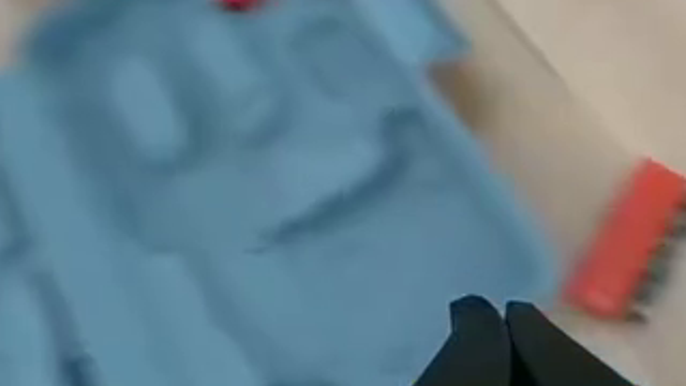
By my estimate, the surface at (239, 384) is 21.9 cm from the camera.
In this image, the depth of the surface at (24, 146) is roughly 27.3 cm.
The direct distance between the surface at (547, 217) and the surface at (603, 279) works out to 3.0 cm.
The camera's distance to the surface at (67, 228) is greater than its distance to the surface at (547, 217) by 4.0 cm.
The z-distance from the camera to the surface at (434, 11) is 22.6 cm.
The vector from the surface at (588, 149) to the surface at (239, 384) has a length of 13.3 cm.
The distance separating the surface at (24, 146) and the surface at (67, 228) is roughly 3.9 cm.
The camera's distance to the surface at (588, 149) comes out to 21.8 cm.
